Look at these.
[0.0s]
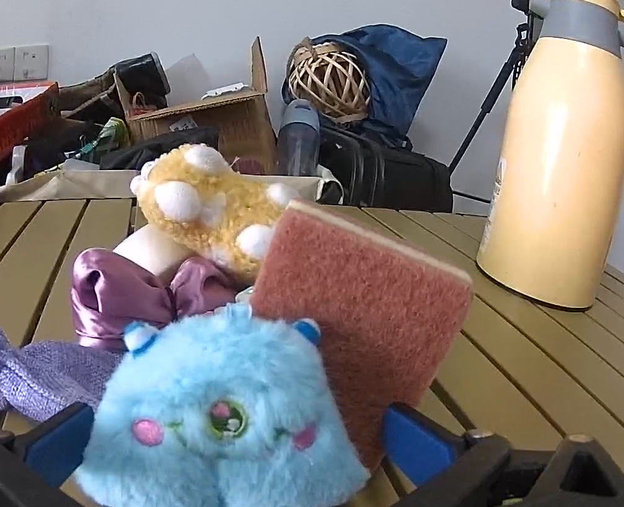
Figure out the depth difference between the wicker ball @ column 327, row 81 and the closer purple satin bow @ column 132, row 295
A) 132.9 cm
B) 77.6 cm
B)
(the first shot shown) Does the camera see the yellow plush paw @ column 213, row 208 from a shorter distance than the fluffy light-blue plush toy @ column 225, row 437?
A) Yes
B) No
B)
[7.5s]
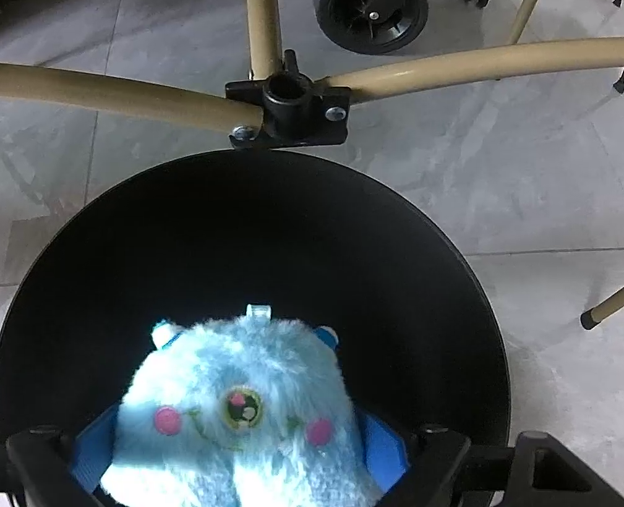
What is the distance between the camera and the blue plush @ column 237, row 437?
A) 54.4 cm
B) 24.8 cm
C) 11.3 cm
C)
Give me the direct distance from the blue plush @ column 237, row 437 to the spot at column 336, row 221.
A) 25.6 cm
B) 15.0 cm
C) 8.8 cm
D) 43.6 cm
B)
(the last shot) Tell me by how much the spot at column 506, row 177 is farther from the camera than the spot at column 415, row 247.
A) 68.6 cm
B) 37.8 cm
B)
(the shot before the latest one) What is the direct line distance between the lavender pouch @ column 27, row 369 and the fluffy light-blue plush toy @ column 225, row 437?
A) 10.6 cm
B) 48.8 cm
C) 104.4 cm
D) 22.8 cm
A)
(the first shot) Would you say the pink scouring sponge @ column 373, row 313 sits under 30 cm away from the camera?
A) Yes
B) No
A)
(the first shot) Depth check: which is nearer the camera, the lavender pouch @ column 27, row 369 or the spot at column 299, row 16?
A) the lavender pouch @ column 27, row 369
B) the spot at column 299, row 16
A)
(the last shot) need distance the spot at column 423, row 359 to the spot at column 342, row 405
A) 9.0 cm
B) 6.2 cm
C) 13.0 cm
C)
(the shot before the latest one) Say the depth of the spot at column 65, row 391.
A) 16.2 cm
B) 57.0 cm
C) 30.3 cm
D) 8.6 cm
A)
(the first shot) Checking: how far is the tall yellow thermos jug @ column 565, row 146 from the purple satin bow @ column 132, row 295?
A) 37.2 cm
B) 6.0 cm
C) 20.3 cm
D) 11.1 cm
A)
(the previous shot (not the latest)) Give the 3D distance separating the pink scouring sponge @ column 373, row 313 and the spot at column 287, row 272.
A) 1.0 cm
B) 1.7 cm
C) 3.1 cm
C)
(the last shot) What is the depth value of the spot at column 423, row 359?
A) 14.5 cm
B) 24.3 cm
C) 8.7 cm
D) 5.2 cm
B)
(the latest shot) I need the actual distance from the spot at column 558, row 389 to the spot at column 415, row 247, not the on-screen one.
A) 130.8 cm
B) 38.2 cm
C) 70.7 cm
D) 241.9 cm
B)
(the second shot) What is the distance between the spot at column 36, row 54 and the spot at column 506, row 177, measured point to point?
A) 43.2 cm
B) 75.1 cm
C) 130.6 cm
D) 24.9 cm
B)
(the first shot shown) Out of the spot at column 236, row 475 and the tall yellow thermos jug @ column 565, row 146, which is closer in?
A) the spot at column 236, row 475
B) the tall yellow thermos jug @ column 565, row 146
A)
